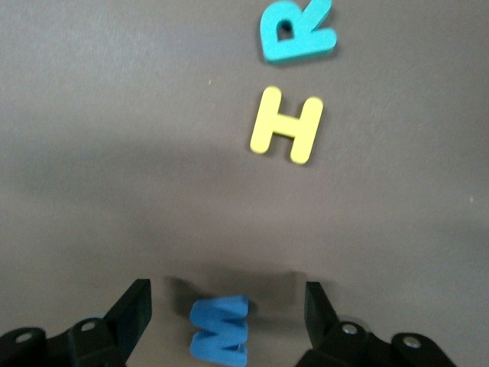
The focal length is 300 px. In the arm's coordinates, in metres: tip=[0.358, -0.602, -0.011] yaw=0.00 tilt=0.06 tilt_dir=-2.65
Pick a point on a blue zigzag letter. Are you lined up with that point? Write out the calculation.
Blue zigzag letter: pixel (219, 343)
Going straight down, the gripper lands at: (228, 298)
Error right in the picture: about -0.004 m
Error up in the picture: about -0.018 m
Picture right, in the arm's axes = (cos(yaw), sin(yaw)) = (cos(0.00), sin(0.00)) = (1.000, 0.000)
Picture up, in the arm's axes = (-sin(yaw), cos(yaw)) = (0.000, 1.000)
Move = error right * picture right + error up * picture up = -0.004 * (1.000, 0.000) + (-0.018) * (0.000, 1.000) = (-0.004, -0.018) m
Target = tip + move = (0.358, -0.602) + (-0.004, -0.018) = (0.354, -0.620) m
Length of the move = sqrt((-0.004)^2 + (-0.018)^2) = 0.018 m
Lined up (within 0.02 m)? 0.018 < 0.02, so yes
